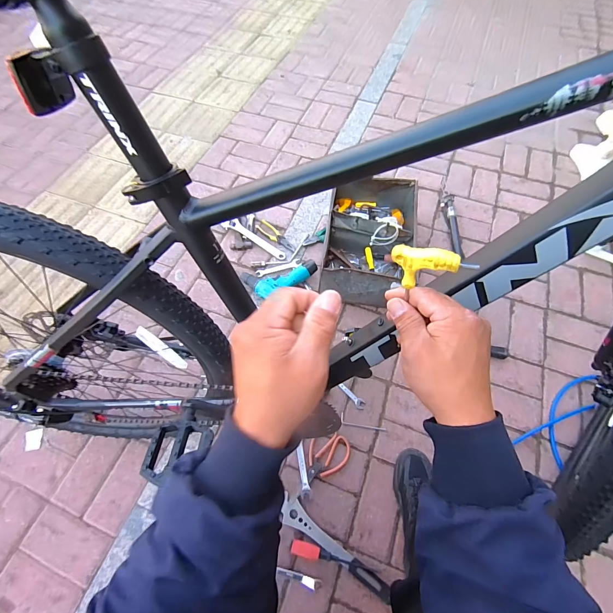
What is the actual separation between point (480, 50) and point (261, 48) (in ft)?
3.730

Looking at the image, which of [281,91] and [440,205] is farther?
[281,91]

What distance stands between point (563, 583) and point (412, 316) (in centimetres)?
22.3

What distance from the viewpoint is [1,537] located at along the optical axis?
0.732 metres

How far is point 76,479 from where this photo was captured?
794mm

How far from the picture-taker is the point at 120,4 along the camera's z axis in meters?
1.769

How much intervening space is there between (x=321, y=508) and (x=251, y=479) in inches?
24.42

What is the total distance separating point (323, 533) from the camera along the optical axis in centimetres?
73.7

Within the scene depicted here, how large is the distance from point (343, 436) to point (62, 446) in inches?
28.65

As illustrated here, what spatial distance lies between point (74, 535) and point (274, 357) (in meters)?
0.878

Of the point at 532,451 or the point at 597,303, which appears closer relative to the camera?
the point at 532,451

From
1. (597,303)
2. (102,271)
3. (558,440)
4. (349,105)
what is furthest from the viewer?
(349,105)

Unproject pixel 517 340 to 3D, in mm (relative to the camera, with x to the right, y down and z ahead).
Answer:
(628, 100, 942)

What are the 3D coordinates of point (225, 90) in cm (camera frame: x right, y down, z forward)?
(-37.8, -100.9, 147.8)

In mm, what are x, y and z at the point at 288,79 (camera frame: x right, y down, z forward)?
(-86, -1100, 1532)

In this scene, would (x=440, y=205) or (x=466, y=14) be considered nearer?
(x=440, y=205)

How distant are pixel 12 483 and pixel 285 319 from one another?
987 millimetres

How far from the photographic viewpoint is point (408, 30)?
1.702m

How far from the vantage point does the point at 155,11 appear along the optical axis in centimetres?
178.0

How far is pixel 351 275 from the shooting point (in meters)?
0.882

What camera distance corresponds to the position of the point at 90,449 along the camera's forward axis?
82.2 cm

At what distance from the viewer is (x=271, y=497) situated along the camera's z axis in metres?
0.264

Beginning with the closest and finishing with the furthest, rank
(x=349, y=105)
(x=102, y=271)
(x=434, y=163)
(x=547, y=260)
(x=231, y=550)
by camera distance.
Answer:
(x=231, y=550)
(x=547, y=260)
(x=102, y=271)
(x=434, y=163)
(x=349, y=105)
